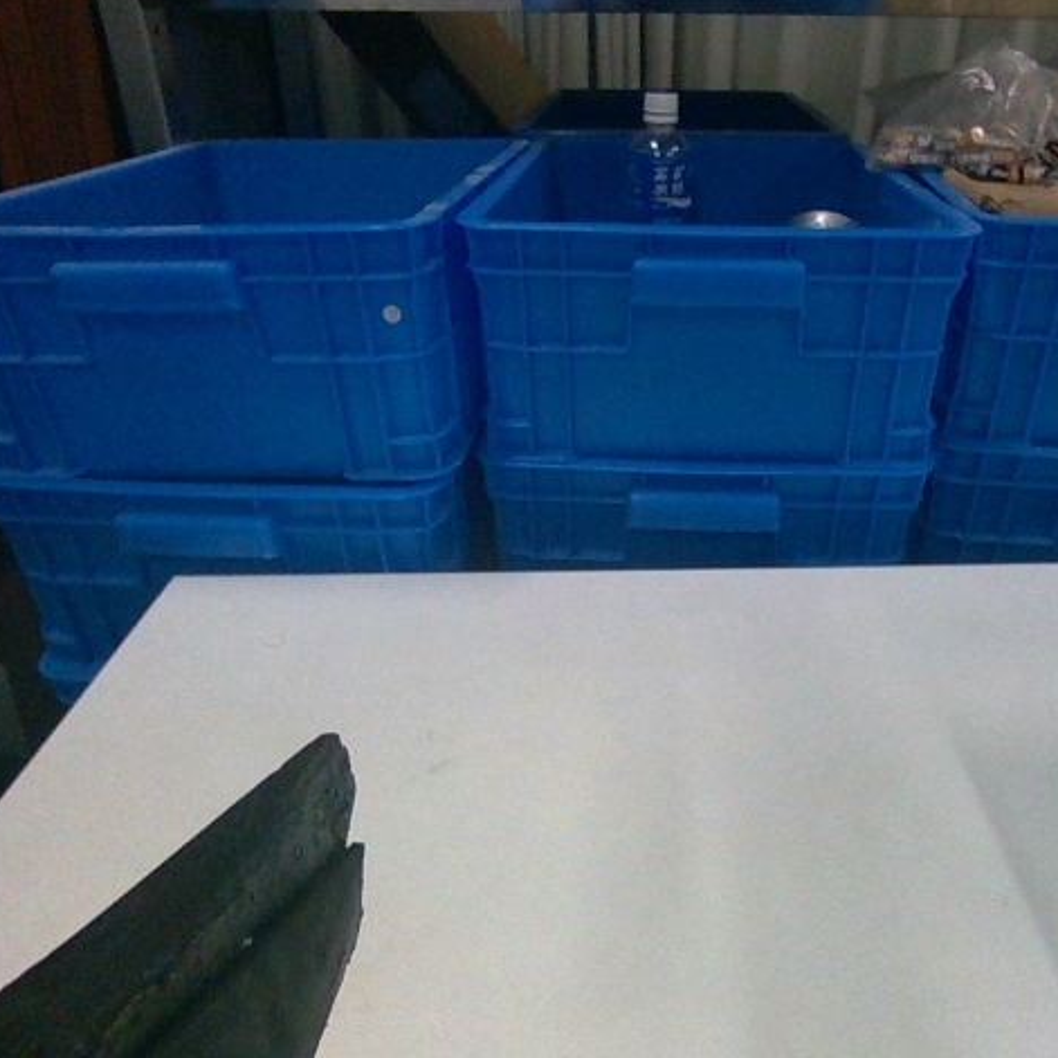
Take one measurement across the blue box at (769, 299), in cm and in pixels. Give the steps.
True size: about 29.0 cm
Edges: (484, 299), (951, 299)
Apparent size = 951 - 484 = 467 px
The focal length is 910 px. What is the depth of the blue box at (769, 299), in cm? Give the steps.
Distance = focal length * true size / apparent size = 910 * 29.0 / 467 = 56.5 cm
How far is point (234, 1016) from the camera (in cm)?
7.7
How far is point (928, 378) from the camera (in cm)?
59.4
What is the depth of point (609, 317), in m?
0.565
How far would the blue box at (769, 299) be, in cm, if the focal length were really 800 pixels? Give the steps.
Distance = focal length * true size / apparent size = 800 * 29.0 / 467 = 49.7 cm
